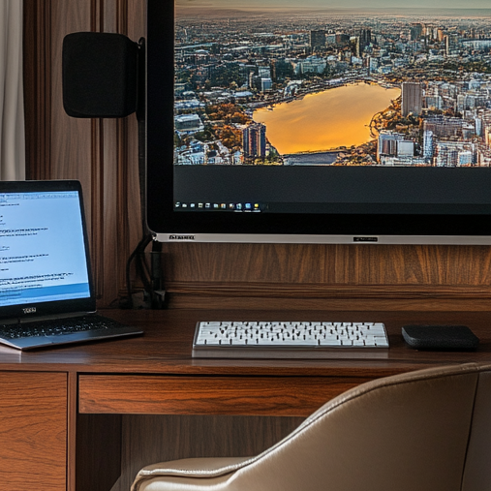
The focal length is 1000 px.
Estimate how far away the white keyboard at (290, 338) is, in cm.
188.0
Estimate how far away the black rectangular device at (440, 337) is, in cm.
189.8
